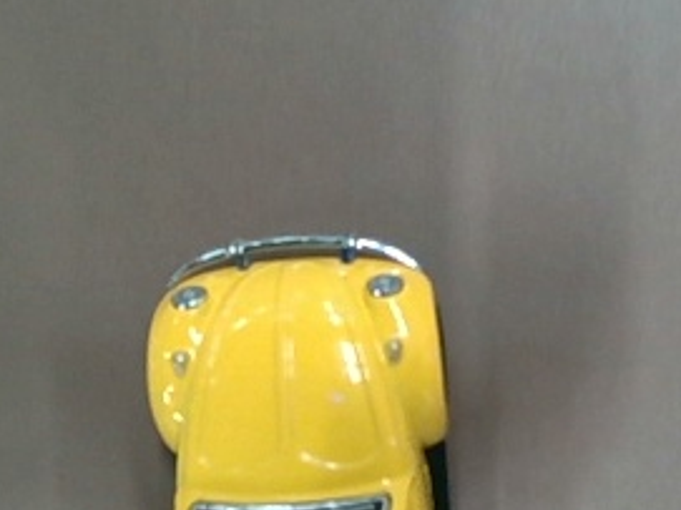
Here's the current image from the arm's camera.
Q: Looking at this photo, what's the depth of point (33, 48)?
A: Roughly 6.6 inches.
Q: Please tell me the depth of point (330, 272) as seen from the camera.
A: Roughly 5.5 inches.
Q: How much distance separates the camera from point (327, 177)?
A: Roughly 6.5 inches.
Q: Give the depth of point (493, 390) relative to the camera.
A: Roughly 6.5 inches.
Q: Looking at this photo, what's the depth of point (441, 36)?
A: Roughly 6.4 inches.
